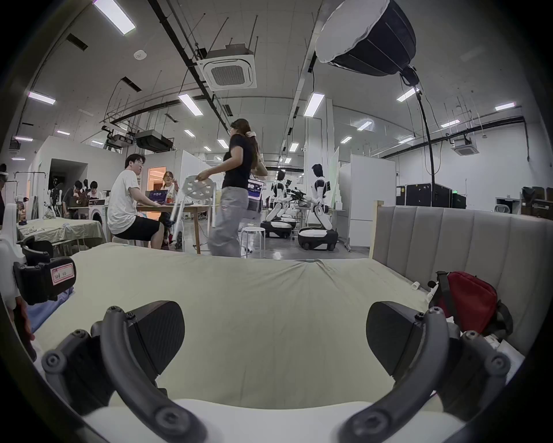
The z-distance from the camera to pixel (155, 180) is 5.82 m.
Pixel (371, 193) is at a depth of 2.66 m.
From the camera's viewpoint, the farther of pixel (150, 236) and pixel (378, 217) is pixel (150, 236).
